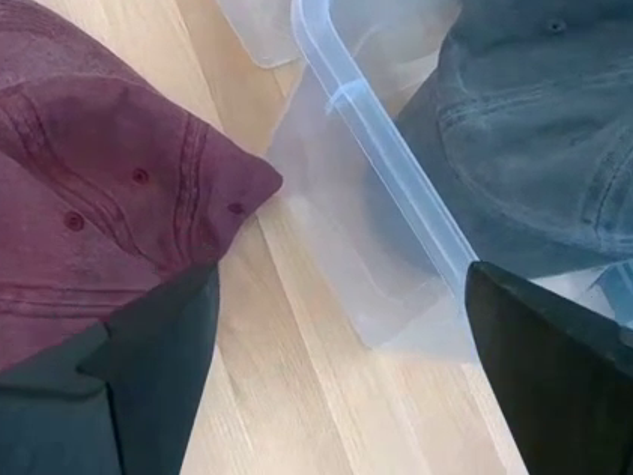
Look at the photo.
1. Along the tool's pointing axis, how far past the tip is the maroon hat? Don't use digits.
Ten centimetres.
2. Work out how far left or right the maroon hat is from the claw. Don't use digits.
Left twelve centimetres.
